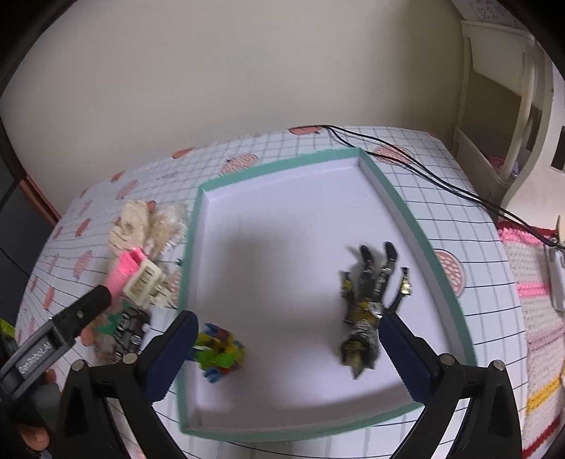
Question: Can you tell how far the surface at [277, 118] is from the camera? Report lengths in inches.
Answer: 16.3

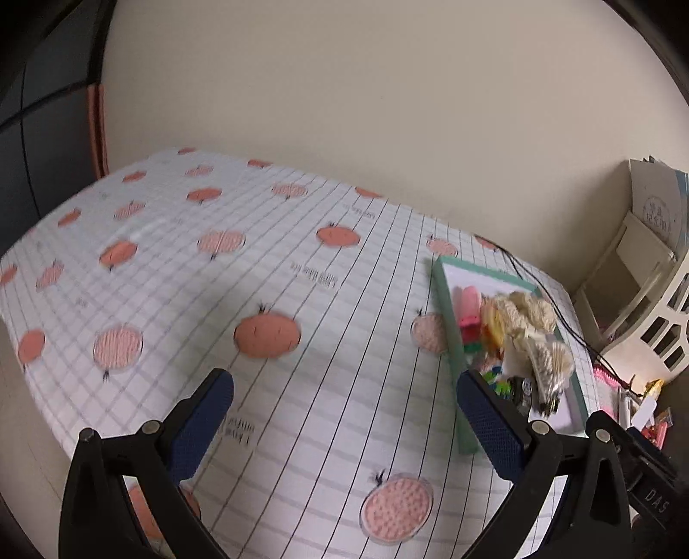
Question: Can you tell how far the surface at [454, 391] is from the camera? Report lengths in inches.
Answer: 10.2

